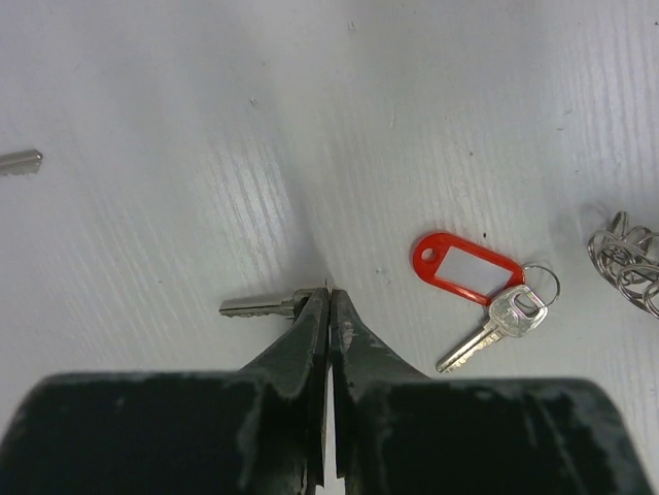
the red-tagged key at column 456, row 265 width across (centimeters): 2.2
